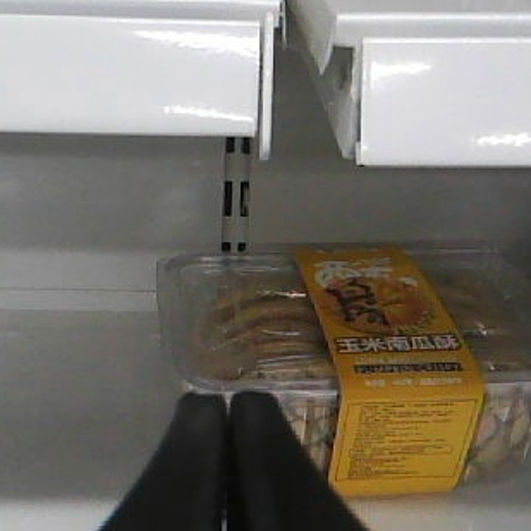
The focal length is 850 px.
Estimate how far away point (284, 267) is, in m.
0.53
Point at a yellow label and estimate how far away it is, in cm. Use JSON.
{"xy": [408, 373], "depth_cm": 42.1}
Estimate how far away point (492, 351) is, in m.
0.44
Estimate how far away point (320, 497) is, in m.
0.09
